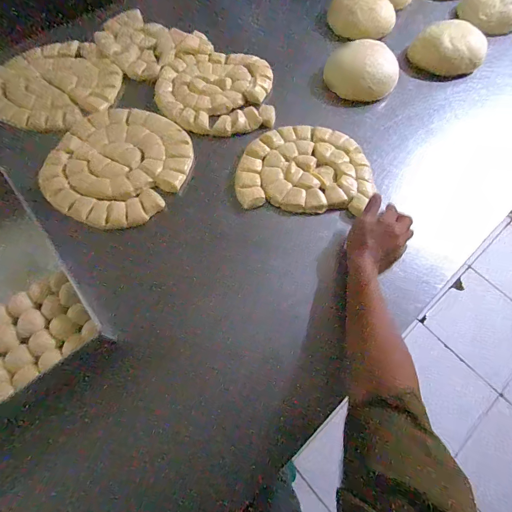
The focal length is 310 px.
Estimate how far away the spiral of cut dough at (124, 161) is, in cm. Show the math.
Edge pixels: (40, 169), (191, 168)
Actual span ≈ 31.9 cm
Span in pixels = √((191 − 40)² + (169 − 168)²) = 151 px
Distance from the camera = focal length × actual span / span in pixels = 310 × 31.9 / 151 = 65.5 cm
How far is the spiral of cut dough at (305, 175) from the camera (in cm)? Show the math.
Edge pixels: (233, 177), (375, 186)
Actual span ≈ 29.7 cm
Span in pixels = √((375 − 233)² + (186 − 177)²) = 142 px
Distance from the camera = focal length × actual span / span in pixels = 310 × 29.7 / 142 = 64.8 cm
